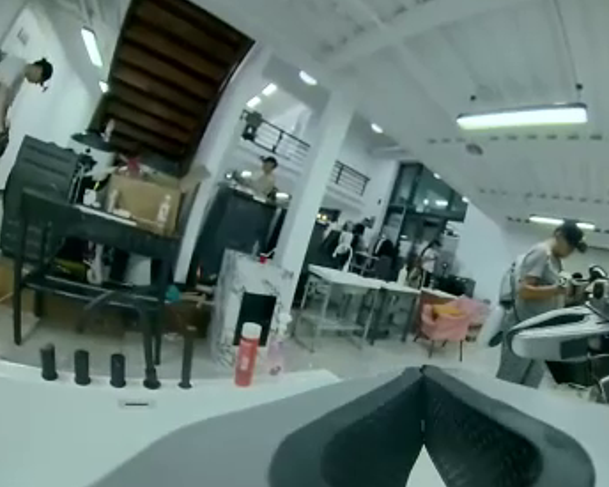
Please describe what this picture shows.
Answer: The picture shows a tilted view of a bright indoor workspace with several people, tables, a wooden staircase overhead, and a dark gripper in the foreground.
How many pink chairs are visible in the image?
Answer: One pink chair
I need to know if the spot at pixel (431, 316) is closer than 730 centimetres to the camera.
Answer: Yes.
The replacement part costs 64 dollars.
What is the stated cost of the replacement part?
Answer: The replacement part costs 64 dollars.
